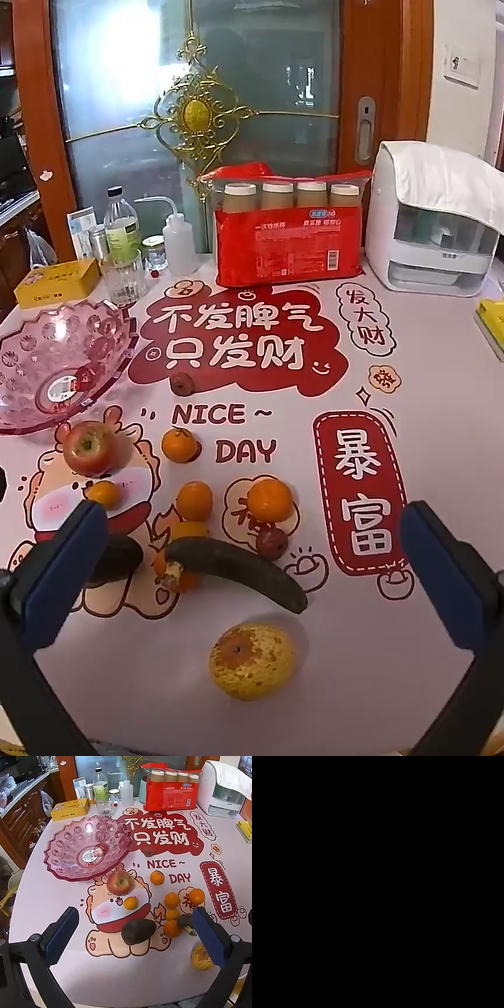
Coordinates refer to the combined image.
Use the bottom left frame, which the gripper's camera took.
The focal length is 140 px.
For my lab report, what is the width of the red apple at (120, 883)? About 6.5 centimetres.
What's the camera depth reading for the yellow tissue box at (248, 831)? About 49.9 centimetres.
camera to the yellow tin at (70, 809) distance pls About 55.8 centimetres.
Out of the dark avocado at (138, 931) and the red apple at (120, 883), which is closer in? The dark avocado.
